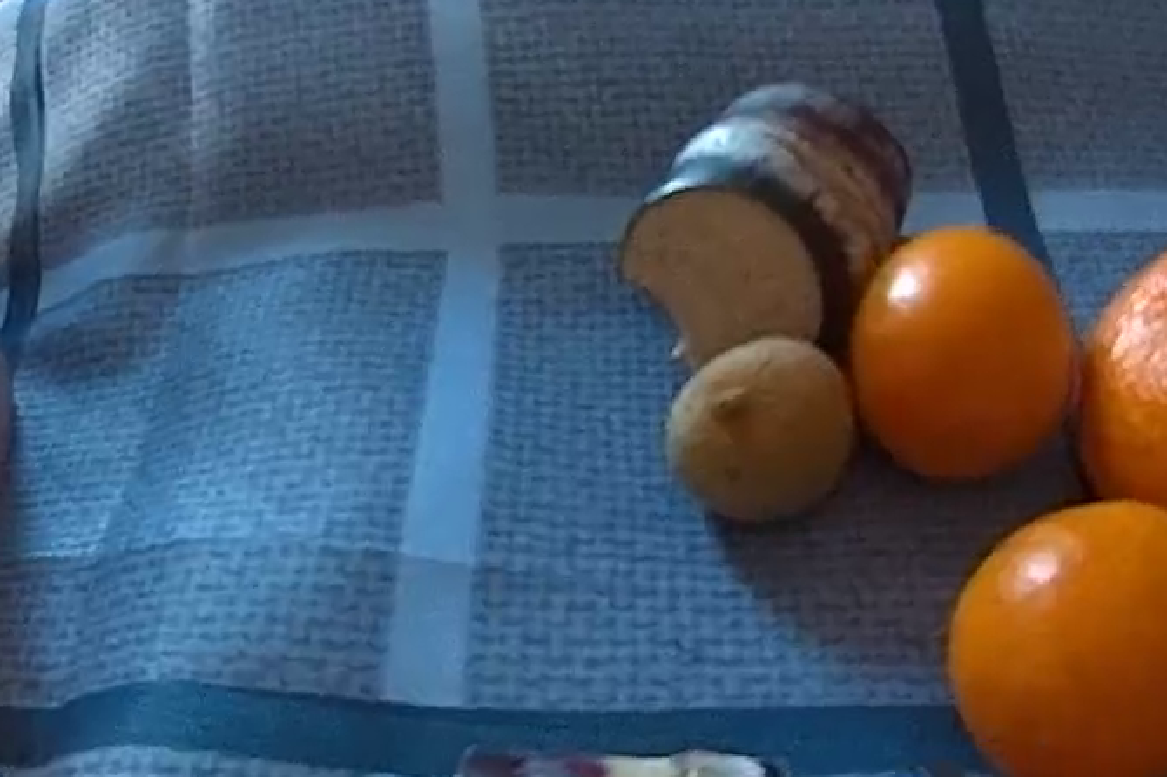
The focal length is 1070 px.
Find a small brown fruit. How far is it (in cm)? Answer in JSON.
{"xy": [762, 431], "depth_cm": 13.9}
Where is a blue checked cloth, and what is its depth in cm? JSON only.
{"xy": [218, 417], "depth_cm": 18.3}
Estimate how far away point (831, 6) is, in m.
0.189
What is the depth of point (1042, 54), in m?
0.182
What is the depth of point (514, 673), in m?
0.138
